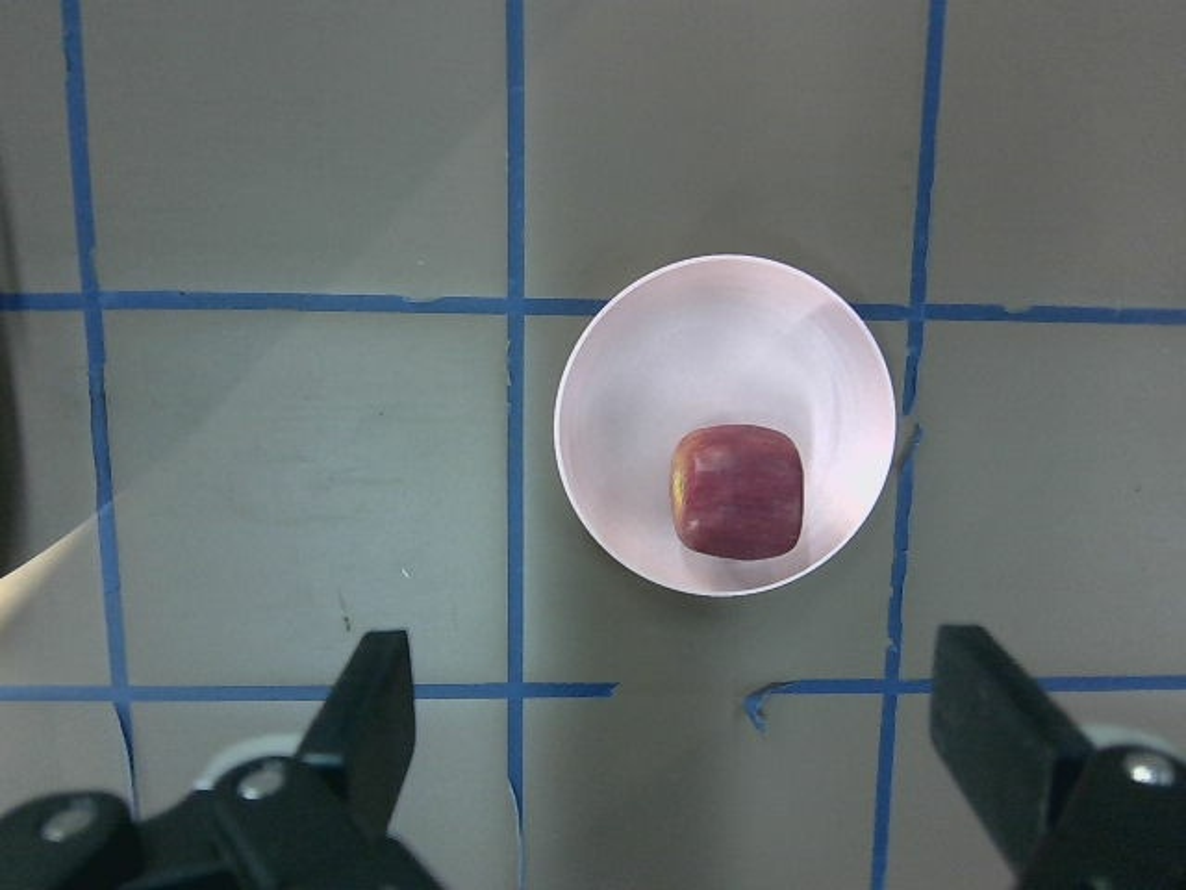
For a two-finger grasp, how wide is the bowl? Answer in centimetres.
Around 19.5 centimeters.

